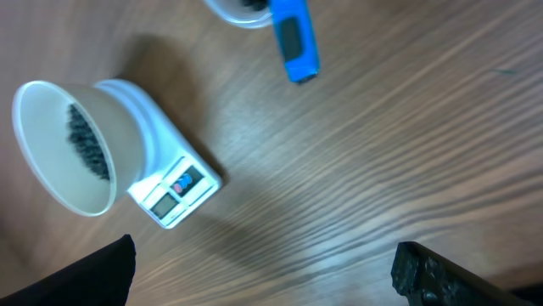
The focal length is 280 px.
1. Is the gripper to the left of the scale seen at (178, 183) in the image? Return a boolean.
false
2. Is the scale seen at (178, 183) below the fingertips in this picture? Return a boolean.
false
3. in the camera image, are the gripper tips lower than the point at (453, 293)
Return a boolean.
false
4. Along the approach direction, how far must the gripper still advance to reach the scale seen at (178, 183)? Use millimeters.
254
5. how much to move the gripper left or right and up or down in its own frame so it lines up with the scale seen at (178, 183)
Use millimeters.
left 126, down 124
